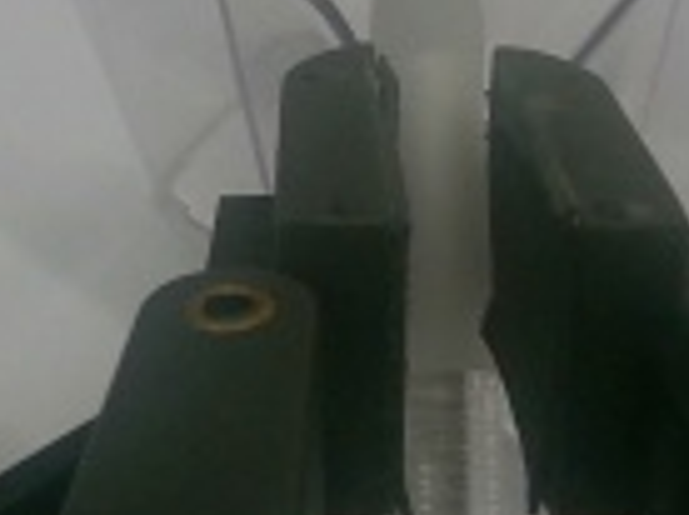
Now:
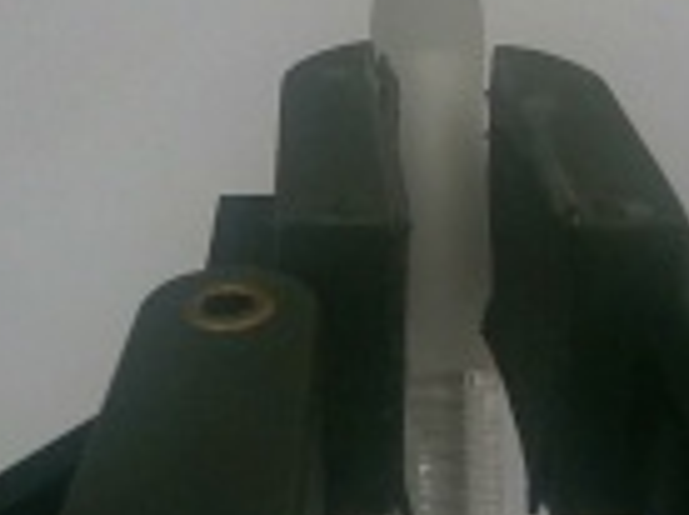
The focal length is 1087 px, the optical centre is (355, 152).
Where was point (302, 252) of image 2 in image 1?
on the gripper
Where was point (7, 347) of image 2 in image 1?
out of view
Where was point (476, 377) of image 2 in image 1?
on the gripper
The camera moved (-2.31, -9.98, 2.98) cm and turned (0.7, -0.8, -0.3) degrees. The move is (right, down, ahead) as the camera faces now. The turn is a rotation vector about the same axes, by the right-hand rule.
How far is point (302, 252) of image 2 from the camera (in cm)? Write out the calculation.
In image 1: it moves with the camera, so can't triangulate
Depth ~ 8.2 cm
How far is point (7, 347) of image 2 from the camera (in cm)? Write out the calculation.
In image 1: out of view, so can't triangulate
Depth ~ 25.4 cm
